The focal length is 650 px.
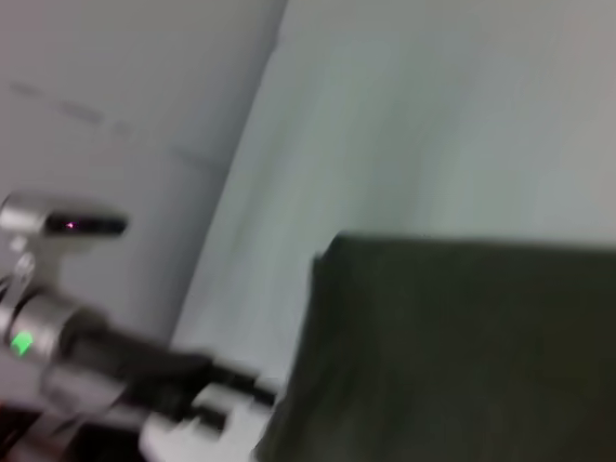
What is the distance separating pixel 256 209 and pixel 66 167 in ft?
1.017

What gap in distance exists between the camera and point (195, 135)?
101.8 centimetres

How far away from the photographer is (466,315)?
0.385 metres

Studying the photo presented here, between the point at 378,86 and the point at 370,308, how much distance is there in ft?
0.869

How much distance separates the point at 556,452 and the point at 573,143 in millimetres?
184

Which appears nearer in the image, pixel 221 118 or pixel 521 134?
pixel 521 134

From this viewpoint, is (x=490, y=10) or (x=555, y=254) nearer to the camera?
(x=555, y=254)

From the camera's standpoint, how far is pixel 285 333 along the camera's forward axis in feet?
2.081

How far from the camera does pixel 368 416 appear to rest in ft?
1.416

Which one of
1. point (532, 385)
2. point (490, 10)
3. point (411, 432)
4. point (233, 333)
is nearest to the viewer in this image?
point (532, 385)

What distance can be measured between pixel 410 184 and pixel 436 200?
4.4 cm

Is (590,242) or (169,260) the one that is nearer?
(590,242)

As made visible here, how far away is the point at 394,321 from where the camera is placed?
0.440m

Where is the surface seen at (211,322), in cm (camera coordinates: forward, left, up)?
(82.1, 11.9, -11.4)

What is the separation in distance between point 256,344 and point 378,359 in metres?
0.265

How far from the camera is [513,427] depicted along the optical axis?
0.331m

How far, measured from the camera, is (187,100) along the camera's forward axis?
1.007 metres

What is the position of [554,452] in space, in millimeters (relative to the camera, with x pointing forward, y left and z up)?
(307, -115, -104)

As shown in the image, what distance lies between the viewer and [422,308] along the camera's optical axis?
1.380ft

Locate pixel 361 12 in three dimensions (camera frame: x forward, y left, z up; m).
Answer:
(0.743, -0.060, 0.248)

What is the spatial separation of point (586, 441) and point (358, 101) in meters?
0.444

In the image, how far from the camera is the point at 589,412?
0.976ft

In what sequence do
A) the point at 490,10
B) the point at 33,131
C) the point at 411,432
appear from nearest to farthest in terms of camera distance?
the point at 411,432
the point at 490,10
the point at 33,131
